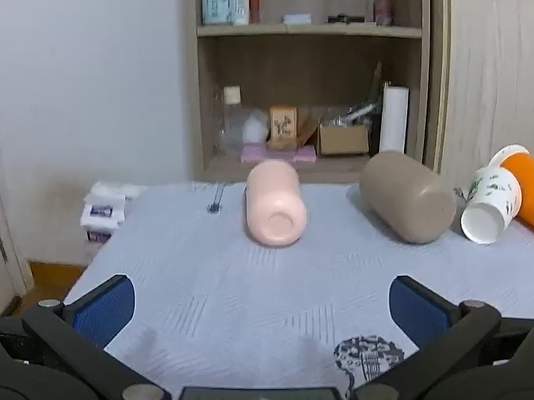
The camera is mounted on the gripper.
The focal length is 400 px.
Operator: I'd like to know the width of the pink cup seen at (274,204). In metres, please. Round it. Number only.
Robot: 0.05
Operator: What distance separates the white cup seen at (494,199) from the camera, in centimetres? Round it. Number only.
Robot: 37
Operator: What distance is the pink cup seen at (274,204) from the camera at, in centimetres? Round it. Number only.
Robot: 38
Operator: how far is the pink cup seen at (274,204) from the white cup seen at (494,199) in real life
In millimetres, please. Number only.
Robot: 237
